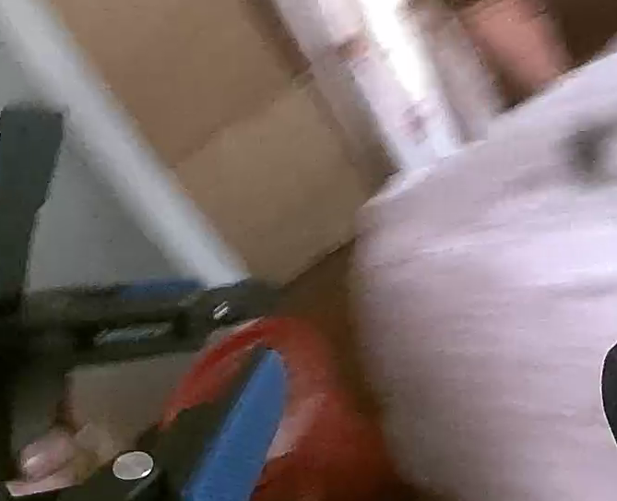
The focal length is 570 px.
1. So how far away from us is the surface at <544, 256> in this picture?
about 0.23 m
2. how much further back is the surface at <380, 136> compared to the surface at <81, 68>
about 0.35 m
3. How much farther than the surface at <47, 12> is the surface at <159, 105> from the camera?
about 0.23 m
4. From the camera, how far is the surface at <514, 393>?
about 0.19 m
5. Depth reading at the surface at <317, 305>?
about 1.63 m
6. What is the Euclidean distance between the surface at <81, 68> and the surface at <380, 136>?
about 0.90 m
